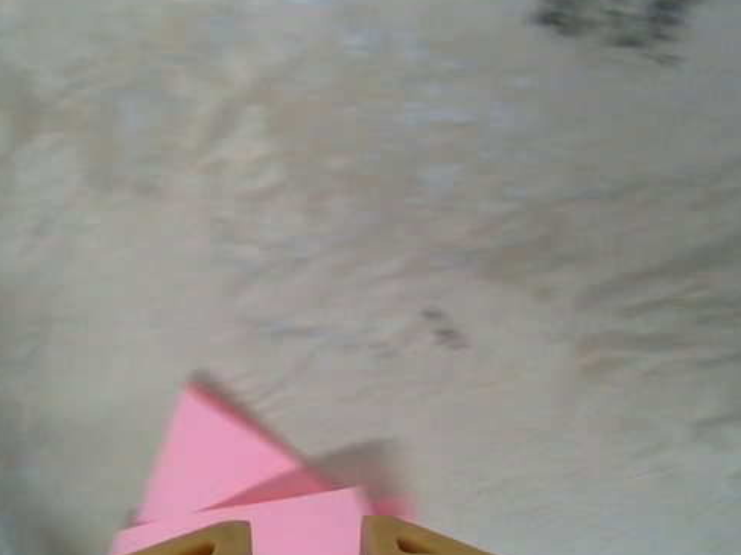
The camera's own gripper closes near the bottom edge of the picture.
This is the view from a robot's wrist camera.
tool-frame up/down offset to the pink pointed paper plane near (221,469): Down by 49 millimetres
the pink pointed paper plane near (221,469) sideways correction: Left by 27 millimetres
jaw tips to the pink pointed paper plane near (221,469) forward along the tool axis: 77 millimetres
